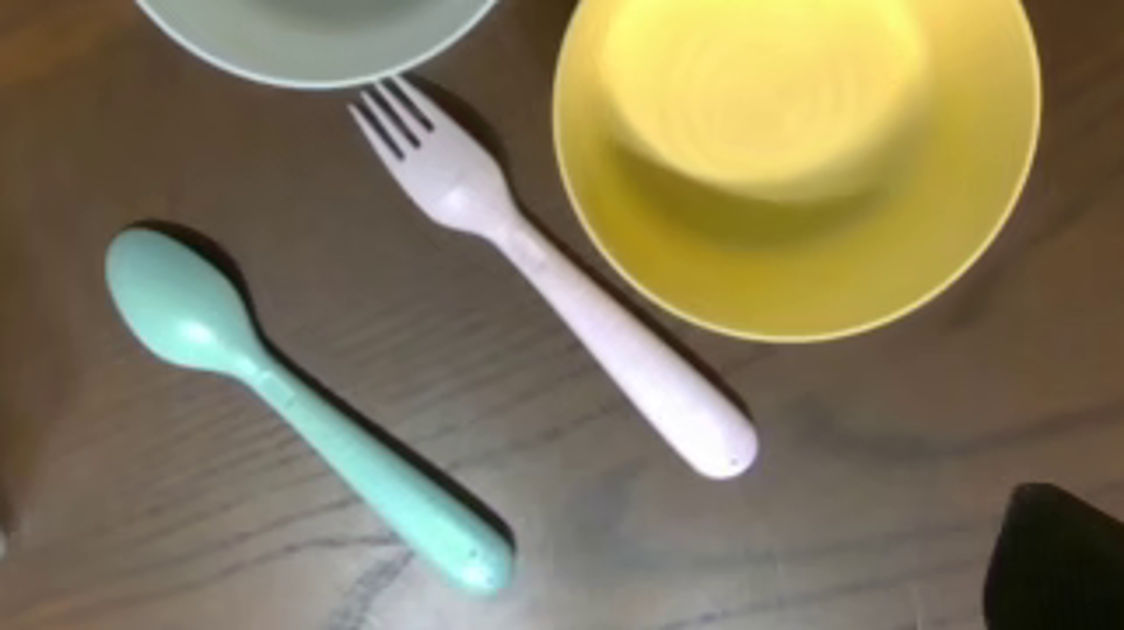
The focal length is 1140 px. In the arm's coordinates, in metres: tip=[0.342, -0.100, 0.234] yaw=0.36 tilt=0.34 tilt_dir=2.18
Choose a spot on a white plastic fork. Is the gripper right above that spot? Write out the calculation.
White plastic fork: at (428, 152)
Going straight down, the gripper lands at: (508, 189)
Error right in the image ~ -0.024 m
Error up in the image ~ 0.011 m
Image right, in the arm's axes = (cos(yaw), sin(yaw)) = (cos(0.36), sin(0.36)) = (0.936, 0.352)
Image up, in the arm's axes = (-sin(yaw), cos(yaw)) = (-0.352, 0.936)
Move = error right * image right + error up * image up = -0.024 * (0.936, 0.352) + 0.011 * (-0.352, 0.936) = (-0.026, 0.002) m
Goal = tip + move = (0.342, -0.100) + (-0.026, 0.002) = (0.316, -0.098) m
Length of the move = sqrt((-0.026)**2 + 0.002**2) = 0.026 m
Lined up (within 0.02 m)? 0.026 >= 0.02, so no
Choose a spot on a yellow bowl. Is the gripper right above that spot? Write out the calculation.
Yellow bowl: at (796, 106)
Going straight down, the gripper lands at: (508, 189)
Error right in the image ~ 0.082 m
Error up in the image ~ 0.025 m
Image right, in the arm's axes = (cos(yaw), sin(yaw)) = (cos(0.36), sin(0.36)) = (0.936, 0.352)
Image up, in the arm's axes = (-sin(yaw), cos(yaw)) = (-0.352, 0.936)
Move = error right * image right + error up * image up = 0.082 * (0.936, 0.352) + 0.025 * (-0.352, 0.936) = (0.068, 0.052) m
Goal = tip + move = (0.342, -0.100) + (0.068, 0.052) = (0.410, -0.048) m
Length of the move = sqrt(0.068**2 + 0.052**2) = 0.086 m
Lined up (within 0.02 m)? 0.086 >= 0.02, so no
